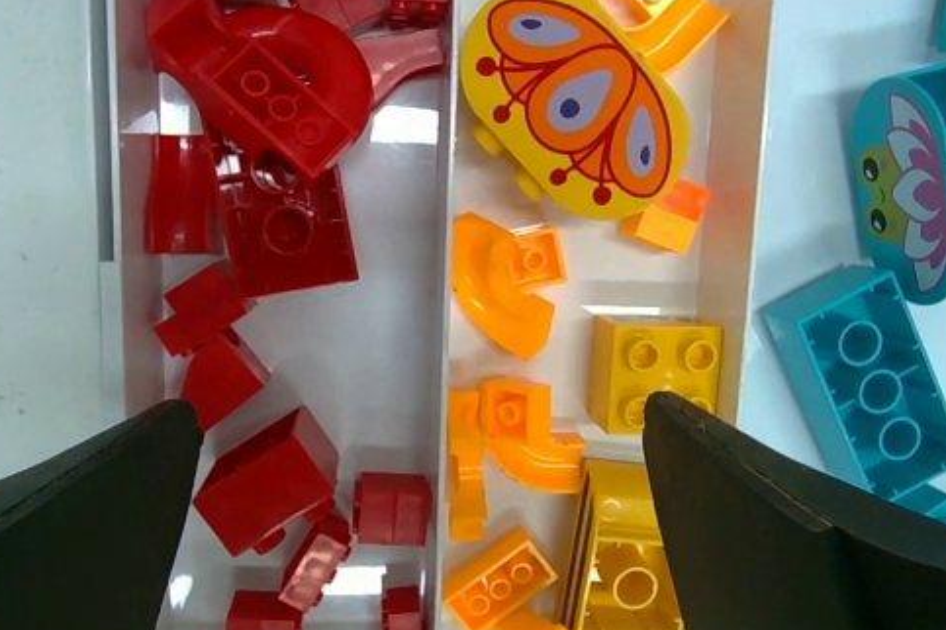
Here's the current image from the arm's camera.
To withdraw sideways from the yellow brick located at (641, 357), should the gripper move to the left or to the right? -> left
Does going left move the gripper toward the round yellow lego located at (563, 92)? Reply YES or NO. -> NO.
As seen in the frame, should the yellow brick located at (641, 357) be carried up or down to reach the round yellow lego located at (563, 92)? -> up
